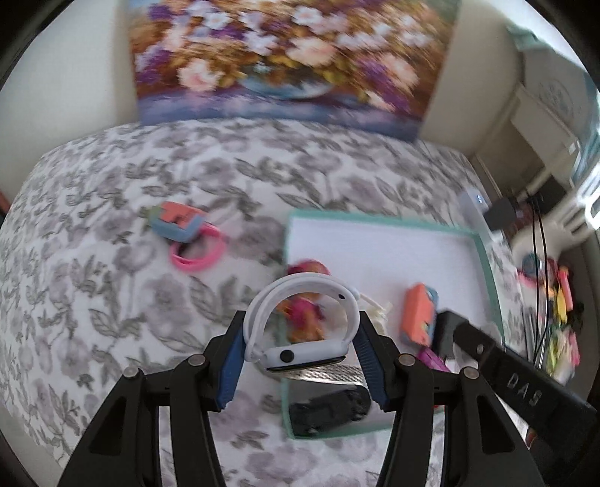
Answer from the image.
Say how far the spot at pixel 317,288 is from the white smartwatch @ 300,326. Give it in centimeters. 9.1cm
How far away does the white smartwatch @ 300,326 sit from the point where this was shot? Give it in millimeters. 194mm
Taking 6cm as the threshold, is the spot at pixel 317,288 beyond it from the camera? yes
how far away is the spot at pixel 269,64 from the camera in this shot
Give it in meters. 0.292m
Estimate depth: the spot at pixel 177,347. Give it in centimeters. 20.1cm
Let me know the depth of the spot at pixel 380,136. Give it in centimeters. 40.0cm
